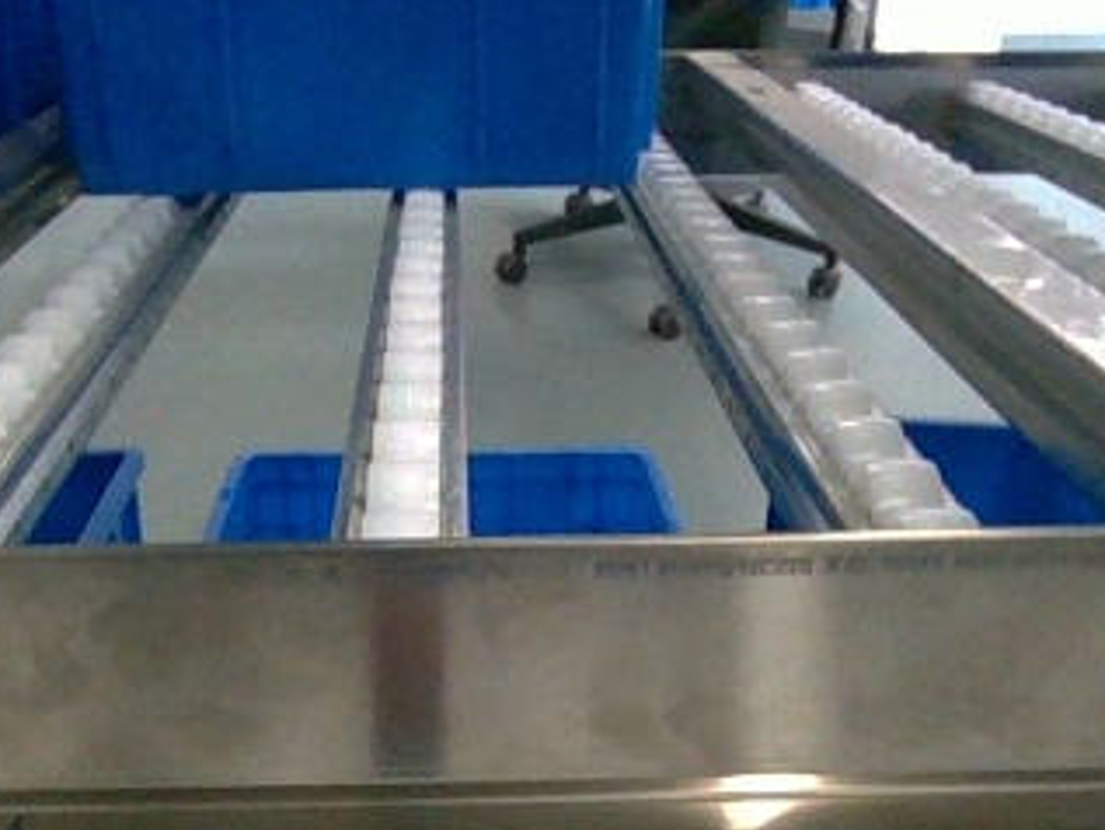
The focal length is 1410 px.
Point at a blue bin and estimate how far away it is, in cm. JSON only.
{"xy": [287, 19], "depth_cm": 72.7}
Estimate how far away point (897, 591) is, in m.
0.318
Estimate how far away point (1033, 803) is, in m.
0.350
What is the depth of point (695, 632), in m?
0.322
